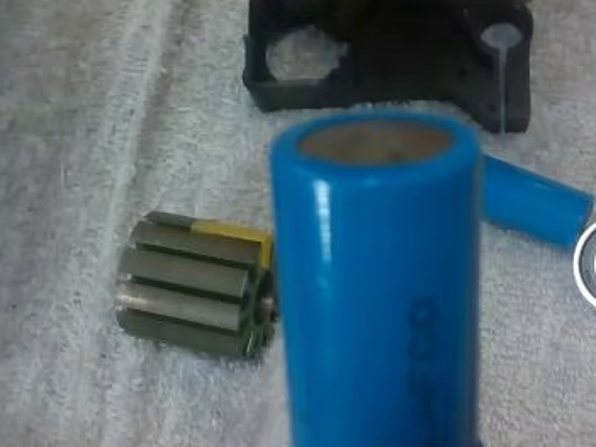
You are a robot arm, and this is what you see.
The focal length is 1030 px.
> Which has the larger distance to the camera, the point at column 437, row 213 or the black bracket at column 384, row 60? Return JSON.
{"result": "black bracket at column 384, row 60"}
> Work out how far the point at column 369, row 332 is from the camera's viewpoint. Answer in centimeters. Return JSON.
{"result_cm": 7.0}
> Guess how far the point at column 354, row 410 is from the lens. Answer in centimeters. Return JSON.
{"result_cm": 7.2}
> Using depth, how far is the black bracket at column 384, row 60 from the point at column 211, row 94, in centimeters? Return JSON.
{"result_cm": 6.0}
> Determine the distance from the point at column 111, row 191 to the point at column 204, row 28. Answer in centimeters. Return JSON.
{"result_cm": 6.2}
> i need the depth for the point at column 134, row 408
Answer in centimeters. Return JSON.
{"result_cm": 32.5}
